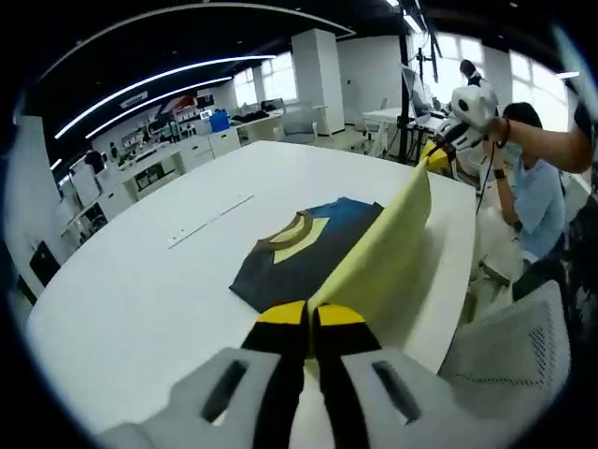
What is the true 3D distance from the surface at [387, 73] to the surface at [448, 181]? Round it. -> About 480 cm.
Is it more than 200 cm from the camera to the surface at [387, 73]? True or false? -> True.
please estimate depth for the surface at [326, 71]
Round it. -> About 357 cm.
